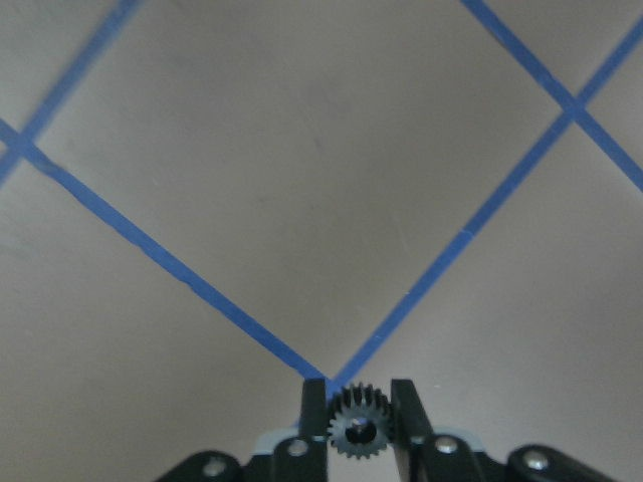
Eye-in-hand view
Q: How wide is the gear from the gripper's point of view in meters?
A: 0.017 m
